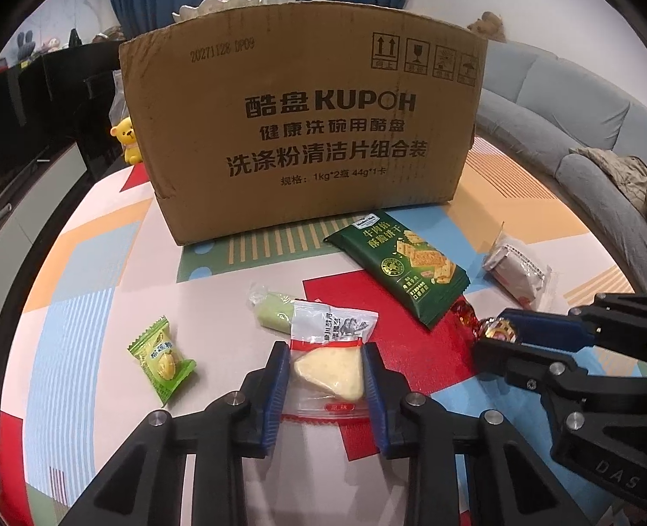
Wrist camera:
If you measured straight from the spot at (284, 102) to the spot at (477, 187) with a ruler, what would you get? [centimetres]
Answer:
22.7
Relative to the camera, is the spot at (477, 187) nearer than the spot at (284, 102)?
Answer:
No.
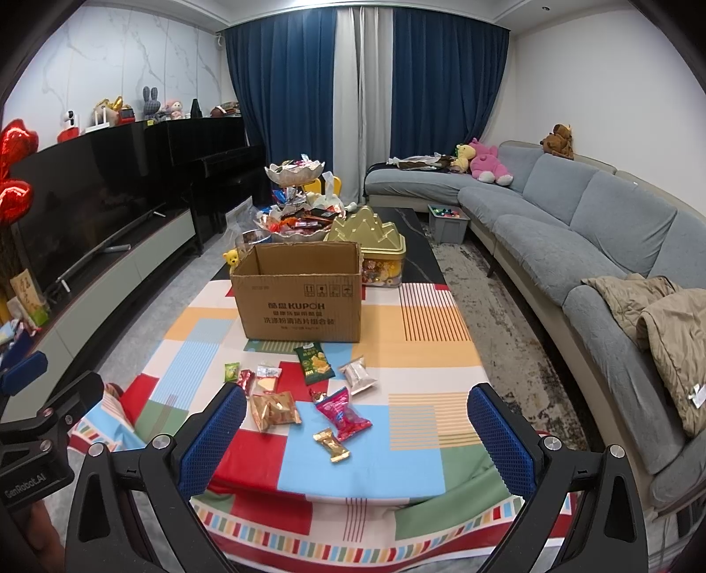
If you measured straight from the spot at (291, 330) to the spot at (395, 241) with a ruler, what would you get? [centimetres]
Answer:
32.2
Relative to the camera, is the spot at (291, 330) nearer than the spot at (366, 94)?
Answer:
Yes.
